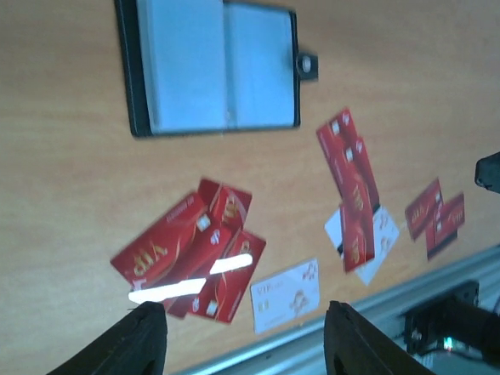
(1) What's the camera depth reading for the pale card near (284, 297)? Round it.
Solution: It's roughly 13 inches from the lens.
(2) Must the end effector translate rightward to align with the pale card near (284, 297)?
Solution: yes
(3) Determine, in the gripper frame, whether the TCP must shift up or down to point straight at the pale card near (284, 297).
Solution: It's down.
